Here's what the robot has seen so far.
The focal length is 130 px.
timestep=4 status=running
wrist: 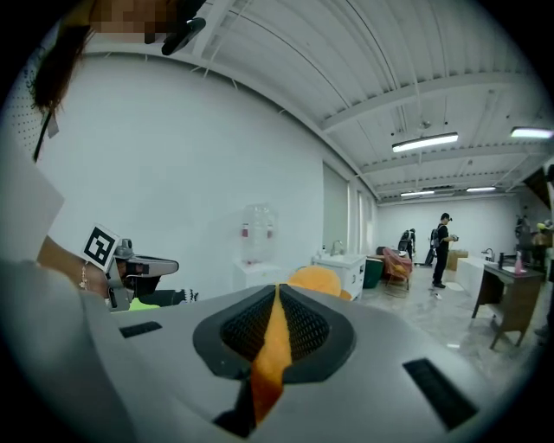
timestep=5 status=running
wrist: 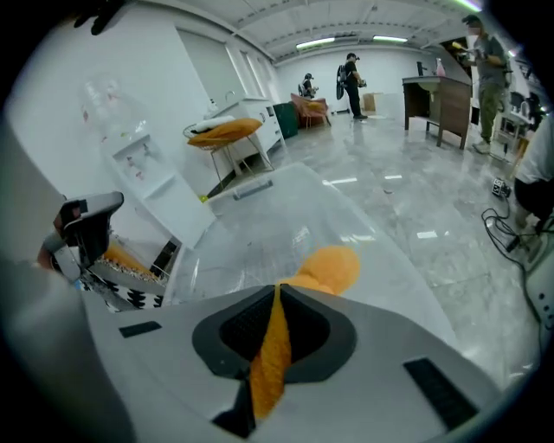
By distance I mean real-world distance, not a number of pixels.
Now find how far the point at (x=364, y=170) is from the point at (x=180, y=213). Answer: 1.27 metres.
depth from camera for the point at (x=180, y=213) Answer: 0.70 metres.
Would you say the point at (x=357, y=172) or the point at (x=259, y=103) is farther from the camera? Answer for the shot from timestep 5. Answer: The point at (x=259, y=103).
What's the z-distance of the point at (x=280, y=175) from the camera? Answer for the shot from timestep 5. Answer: 0.48 metres.
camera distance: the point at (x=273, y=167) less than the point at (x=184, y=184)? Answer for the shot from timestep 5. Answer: No.
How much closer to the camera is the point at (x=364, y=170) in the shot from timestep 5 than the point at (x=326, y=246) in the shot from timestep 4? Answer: 1.46 metres.
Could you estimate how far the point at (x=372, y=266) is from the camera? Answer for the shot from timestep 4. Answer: 2.16 metres.
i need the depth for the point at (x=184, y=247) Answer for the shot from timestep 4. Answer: 0.82 metres.
